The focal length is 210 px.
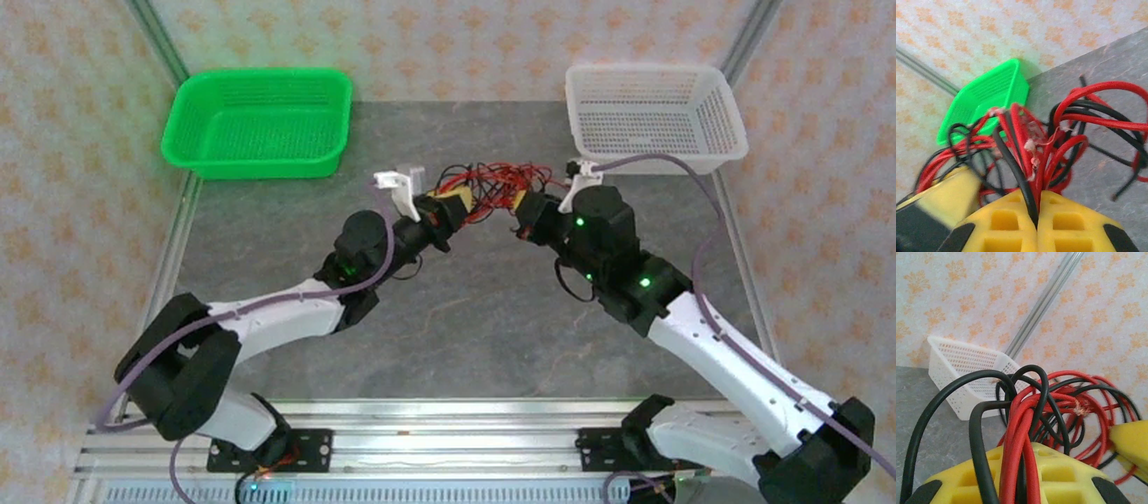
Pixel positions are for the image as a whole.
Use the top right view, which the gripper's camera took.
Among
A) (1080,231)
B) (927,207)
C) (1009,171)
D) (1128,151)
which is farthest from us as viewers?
(1009,171)

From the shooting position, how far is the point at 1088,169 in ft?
1.278

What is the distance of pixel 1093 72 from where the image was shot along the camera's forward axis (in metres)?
0.515

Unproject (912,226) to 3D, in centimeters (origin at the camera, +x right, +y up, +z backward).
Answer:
(-7.4, -6.8, -14.5)

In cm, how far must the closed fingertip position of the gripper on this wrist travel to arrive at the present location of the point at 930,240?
9.7

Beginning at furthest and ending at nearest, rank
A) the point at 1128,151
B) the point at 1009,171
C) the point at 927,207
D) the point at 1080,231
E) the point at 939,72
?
the point at 939,72 > the point at 1009,171 > the point at 1128,151 > the point at 927,207 > the point at 1080,231

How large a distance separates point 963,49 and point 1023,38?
8.51 inches

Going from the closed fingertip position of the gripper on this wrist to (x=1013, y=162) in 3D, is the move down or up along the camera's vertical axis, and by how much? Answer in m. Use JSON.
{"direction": "up", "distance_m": 0.021}

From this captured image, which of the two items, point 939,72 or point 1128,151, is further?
point 939,72

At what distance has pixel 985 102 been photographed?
85.1 cm

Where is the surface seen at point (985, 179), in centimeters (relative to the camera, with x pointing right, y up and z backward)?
(-2.8, -4.2, -16.2)

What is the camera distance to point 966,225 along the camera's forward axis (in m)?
0.065

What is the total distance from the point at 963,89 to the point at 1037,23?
16.62 inches

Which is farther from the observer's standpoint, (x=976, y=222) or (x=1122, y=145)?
(x=1122, y=145)

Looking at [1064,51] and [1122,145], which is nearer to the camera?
[1122,145]

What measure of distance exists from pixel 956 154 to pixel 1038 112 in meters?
0.444

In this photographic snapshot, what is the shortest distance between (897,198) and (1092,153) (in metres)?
0.623

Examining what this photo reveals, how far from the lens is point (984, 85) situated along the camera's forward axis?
787 mm

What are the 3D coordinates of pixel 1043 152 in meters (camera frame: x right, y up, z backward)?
(0.010, -0.011, -0.089)

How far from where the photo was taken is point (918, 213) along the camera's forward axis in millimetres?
143

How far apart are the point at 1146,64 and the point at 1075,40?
20.9cm

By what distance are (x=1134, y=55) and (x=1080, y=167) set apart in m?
0.286

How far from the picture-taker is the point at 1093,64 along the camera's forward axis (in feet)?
1.734

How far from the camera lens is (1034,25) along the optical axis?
1.795ft

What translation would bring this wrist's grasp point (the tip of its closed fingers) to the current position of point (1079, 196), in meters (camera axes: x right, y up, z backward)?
(0.099, -0.097, -0.284)

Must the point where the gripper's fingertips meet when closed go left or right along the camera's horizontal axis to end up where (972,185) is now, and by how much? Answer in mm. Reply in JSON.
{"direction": "left", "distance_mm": 44}

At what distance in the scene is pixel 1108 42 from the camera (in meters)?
0.528
